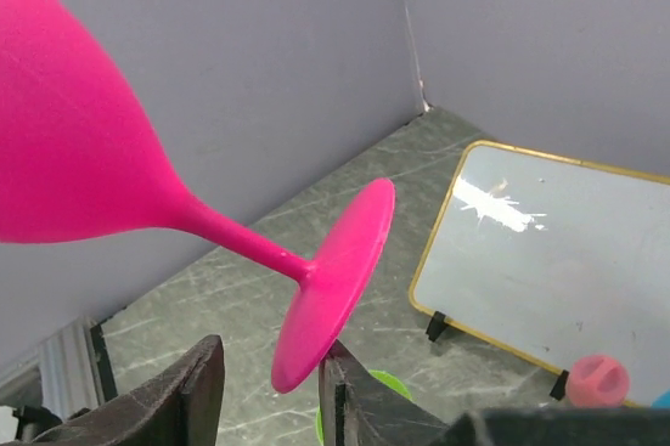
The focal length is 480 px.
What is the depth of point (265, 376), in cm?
64.3
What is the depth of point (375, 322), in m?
0.632
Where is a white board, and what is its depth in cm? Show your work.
Position in the image: (546, 255)
Opposite edges: (530, 360), (607, 167)
Apparent size = sqrt((607 - 530)**2 + (360 - 167)**2) = 208 px
Actual size ~ 20.9 cm
Distance from the camera = focal length * actual size / apparent size = 480 * 20.9 / 208 = 48.2 cm
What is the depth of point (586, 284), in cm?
47.7
